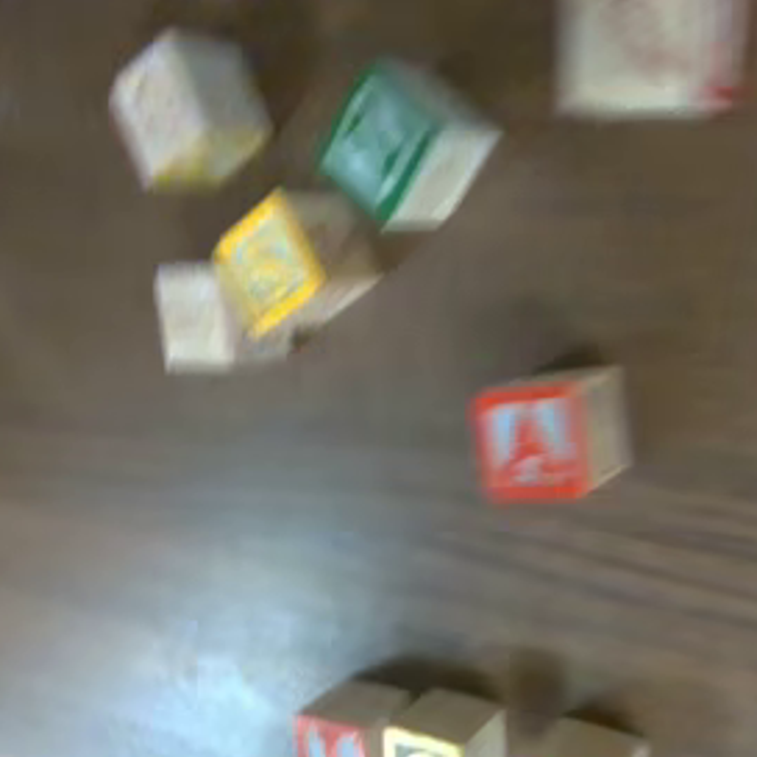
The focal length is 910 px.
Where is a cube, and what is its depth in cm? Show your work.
Position in the image: (407, 148)
Opposite edges: (343, 108), (466, 190)
Size in pixels = √((466 − 343)² + (190 − 108)²) = 148 px
Real size ≈ 4.0 cm
Depth = focal length × real size ÷ size in pixels = 910 × 4.0 ÷ 148 = 24.6 cm
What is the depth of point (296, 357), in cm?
31.3
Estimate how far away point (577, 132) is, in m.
0.24
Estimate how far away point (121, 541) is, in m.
0.38
